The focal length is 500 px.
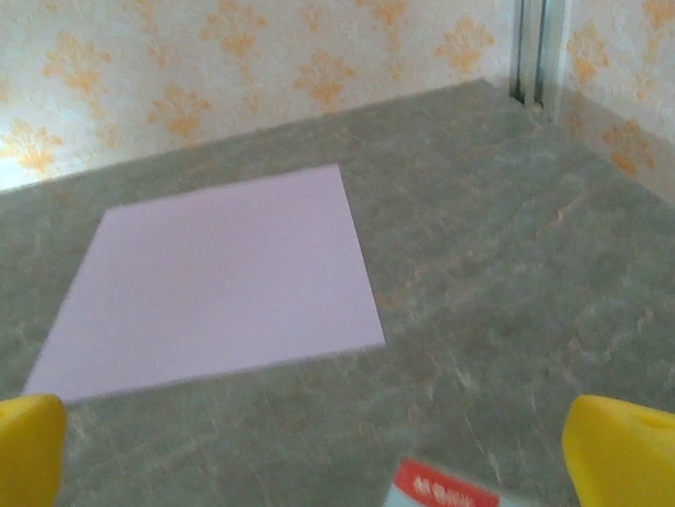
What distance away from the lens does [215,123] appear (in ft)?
1.57

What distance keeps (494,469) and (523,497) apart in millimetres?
14

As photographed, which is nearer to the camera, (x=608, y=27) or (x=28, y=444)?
(x=28, y=444)

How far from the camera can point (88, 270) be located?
1.130 ft

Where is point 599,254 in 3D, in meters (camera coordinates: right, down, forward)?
(0.151, 0.000, 0.291)

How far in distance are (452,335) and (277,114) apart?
12.42 inches

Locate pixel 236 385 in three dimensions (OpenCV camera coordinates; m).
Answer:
(-0.051, 0.067, 0.251)

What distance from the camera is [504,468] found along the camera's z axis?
0.20m

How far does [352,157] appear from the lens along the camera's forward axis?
420 millimetres

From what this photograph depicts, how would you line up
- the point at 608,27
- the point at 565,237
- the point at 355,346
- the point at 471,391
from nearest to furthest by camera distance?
1. the point at 471,391
2. the point at 355,346
3. the point at 565,237
4. the point at 608,27

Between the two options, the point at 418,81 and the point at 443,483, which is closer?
the point at 443,483

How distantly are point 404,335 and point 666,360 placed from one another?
0.12 metres

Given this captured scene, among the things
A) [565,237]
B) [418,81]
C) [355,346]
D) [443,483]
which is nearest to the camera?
[443,483]

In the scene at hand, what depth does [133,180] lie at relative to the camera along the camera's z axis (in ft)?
1.46

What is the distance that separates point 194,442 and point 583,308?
0.20 metres

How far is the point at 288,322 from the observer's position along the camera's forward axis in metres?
0.28

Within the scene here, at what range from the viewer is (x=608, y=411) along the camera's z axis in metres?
0.09

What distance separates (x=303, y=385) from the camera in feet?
0.81

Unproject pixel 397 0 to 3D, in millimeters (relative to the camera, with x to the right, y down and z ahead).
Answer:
(55, -235, 451)

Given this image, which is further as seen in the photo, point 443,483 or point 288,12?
point 288,12

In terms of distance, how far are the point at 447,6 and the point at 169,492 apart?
45.7 centimetres

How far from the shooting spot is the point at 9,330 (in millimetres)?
305

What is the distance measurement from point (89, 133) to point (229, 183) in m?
0.16
